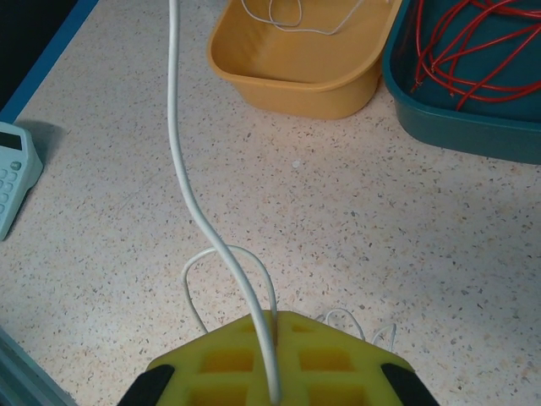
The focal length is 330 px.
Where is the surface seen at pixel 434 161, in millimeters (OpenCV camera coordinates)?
(133, -36, 268)

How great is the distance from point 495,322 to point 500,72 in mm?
200

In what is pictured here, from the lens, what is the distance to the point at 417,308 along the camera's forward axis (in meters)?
0.235

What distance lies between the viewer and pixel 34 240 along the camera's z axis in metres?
0.387

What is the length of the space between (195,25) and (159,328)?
0.372m

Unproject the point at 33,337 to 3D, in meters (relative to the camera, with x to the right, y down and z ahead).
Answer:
(-0.245, 0.135, 0.337)

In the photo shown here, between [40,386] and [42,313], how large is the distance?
70 mm

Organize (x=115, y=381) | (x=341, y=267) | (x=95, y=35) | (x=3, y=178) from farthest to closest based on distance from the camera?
(x=95, y=35) > (x=3, y=178) > (x=115, y=381) > (x=341, y=267)

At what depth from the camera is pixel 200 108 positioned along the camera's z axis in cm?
37.4

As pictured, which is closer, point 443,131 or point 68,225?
point 443,131

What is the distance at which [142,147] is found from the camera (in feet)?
1.259

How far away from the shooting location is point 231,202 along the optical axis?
0.318 metres

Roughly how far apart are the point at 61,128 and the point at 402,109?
438 mm

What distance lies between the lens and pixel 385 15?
33.0cm

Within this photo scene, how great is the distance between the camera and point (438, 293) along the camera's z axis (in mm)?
234

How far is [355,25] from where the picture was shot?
0.339 m

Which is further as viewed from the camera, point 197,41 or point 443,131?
point 197,41
